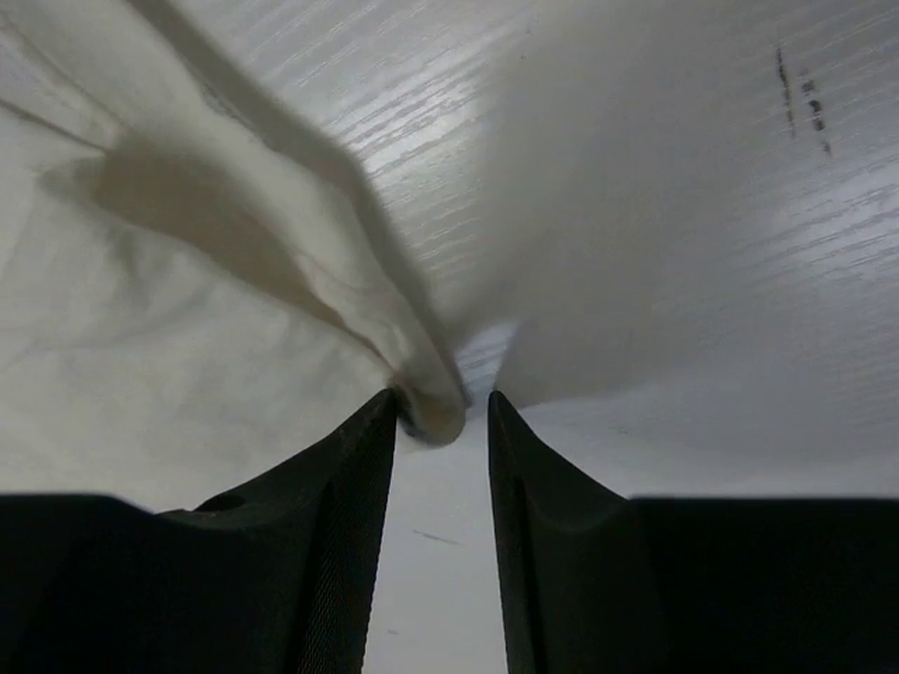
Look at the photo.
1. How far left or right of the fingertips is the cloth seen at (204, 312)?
0.065 m to the left.
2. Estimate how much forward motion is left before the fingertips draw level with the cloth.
0.019 m.
